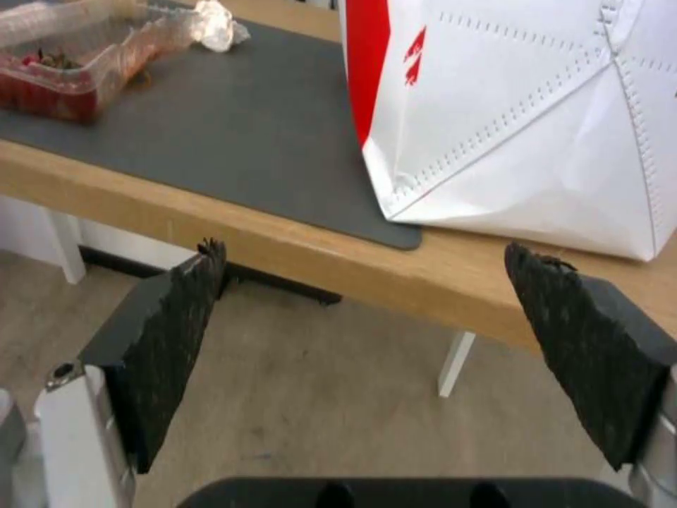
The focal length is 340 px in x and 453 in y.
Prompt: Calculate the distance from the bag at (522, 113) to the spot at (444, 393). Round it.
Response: 40 inches

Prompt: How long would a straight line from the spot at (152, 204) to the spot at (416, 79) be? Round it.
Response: 7 inches

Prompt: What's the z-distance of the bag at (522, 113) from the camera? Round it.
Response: 8 inches

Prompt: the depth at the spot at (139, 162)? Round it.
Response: 9 inches

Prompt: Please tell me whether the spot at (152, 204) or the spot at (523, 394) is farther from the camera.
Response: the spot at (523, 394)

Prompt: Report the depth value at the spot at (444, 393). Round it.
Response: 43 inches

